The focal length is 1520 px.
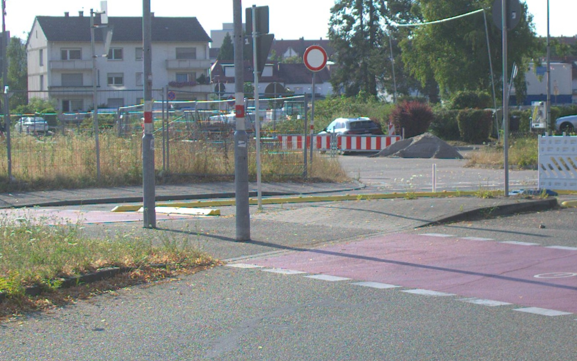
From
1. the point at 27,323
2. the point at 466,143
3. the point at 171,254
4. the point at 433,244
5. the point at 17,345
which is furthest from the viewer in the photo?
the point at 466,143

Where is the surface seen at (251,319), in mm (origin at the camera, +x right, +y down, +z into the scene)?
(-271, 1000, 11037)

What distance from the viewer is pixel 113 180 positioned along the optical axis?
102 ft

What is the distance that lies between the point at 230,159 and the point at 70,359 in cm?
2345

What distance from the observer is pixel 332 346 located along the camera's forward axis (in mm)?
9899

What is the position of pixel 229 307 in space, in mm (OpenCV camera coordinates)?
(-458, 969, 11761)

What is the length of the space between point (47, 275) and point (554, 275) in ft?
15.2

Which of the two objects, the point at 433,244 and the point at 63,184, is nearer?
the point at 433,244

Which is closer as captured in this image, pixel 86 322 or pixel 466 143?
pixel 86 322

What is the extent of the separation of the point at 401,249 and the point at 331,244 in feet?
3.04

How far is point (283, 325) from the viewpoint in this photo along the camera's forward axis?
10797 mm

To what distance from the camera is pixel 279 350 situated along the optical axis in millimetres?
9721

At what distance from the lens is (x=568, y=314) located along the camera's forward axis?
452 inches

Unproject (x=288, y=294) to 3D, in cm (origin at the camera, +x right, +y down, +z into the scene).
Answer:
(0, 94, 1268)

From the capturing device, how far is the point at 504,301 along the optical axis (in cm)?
1217

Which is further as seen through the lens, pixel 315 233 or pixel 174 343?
pixel 315 233

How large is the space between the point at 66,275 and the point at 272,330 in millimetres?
2692

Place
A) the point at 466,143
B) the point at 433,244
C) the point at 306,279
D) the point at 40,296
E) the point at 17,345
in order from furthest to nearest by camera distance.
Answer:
the point at 466,143 > the point at 433,244 > the point at 306,279 > the point at 40,296 > the point at 17,345

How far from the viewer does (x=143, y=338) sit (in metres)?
10.3

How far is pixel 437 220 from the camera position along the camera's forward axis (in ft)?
66.7

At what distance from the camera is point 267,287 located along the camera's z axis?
13192 mm

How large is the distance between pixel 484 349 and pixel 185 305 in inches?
117

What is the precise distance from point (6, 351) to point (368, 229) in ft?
32.1
